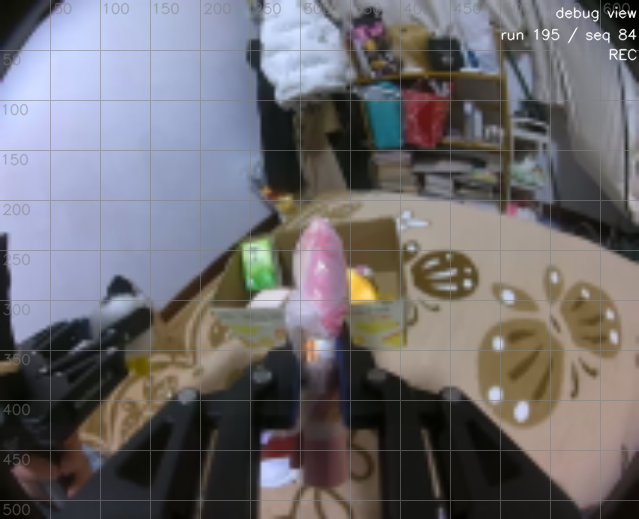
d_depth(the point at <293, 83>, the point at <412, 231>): 258 millimeters.
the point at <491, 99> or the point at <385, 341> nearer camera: The point at <385, 341>.
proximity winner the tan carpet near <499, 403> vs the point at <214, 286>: The tan carpet near <499, 403>.
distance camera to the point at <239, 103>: 1088 millimeters.
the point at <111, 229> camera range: 812 millimeters.
